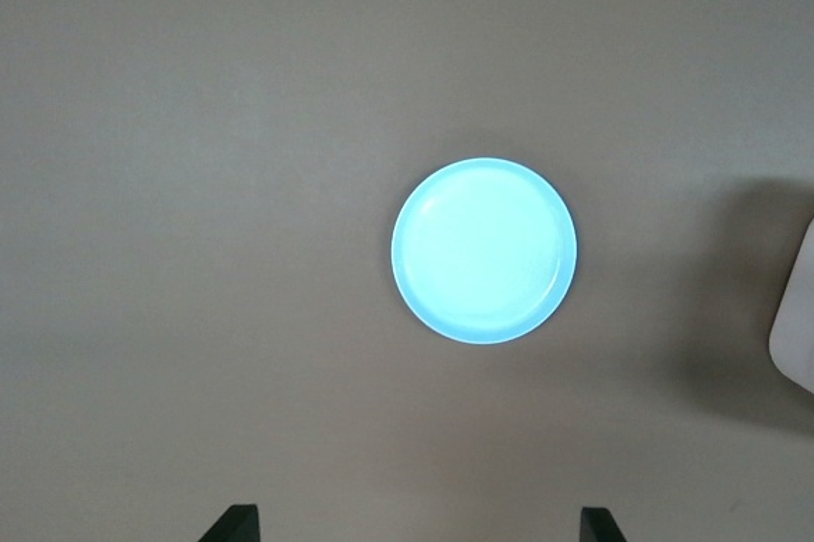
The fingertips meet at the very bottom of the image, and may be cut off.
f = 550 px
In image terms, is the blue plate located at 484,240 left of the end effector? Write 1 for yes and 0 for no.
0

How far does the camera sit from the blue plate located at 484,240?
Roughly 555 millimetres.

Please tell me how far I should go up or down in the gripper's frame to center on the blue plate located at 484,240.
Up by 120 millimetres.

